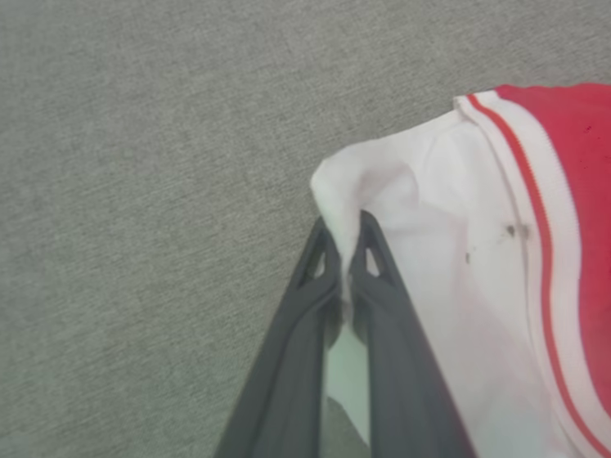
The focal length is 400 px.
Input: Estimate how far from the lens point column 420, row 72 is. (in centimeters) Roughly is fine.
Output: 16
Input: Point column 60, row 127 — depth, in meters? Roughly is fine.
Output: 0.18
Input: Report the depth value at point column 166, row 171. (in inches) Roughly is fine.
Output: 7
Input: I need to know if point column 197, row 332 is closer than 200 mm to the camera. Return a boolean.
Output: True
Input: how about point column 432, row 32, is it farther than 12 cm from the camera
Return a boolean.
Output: True
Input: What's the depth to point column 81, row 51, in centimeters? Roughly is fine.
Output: 19
